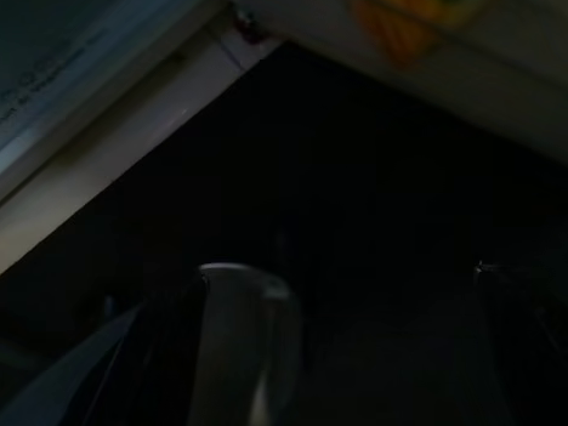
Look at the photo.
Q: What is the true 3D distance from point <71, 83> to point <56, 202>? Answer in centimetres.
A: 16.2 centimetres
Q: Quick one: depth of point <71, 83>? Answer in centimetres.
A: 50.8 centimetres
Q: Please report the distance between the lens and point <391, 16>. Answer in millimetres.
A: 224 millimetres
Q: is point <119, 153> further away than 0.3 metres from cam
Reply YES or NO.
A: YES
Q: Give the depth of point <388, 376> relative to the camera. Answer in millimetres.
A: 584 millimetres
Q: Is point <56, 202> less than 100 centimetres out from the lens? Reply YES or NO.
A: YES
